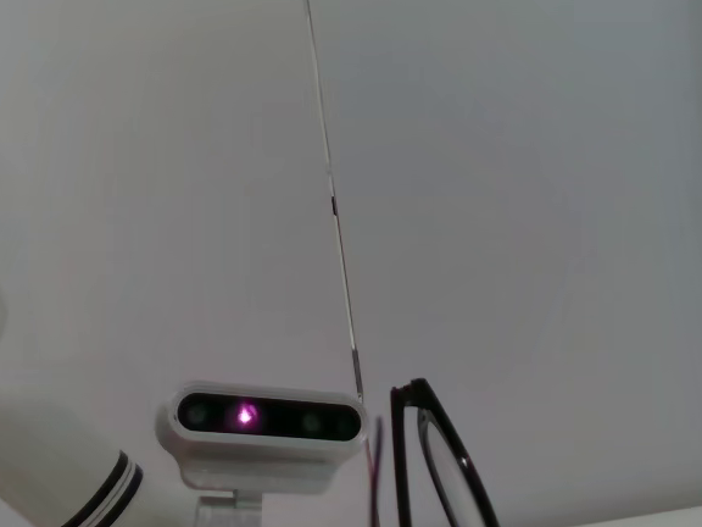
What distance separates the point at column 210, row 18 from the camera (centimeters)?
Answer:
72.2 cm.
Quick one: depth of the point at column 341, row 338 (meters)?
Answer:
0.766 m.
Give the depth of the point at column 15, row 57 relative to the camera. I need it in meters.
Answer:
0.712 m.
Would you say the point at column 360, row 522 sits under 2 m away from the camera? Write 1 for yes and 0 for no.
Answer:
1
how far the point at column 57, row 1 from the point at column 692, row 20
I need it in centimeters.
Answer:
62.6 cm.
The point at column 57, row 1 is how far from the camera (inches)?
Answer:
28.0 in.
